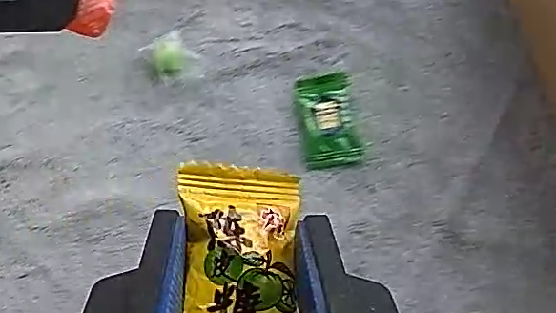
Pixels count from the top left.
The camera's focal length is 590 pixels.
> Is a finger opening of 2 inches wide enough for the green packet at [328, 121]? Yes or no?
yes
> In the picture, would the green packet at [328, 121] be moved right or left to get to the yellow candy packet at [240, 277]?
left
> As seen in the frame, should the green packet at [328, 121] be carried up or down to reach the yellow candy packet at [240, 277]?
down
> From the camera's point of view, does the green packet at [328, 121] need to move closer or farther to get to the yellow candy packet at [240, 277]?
closer
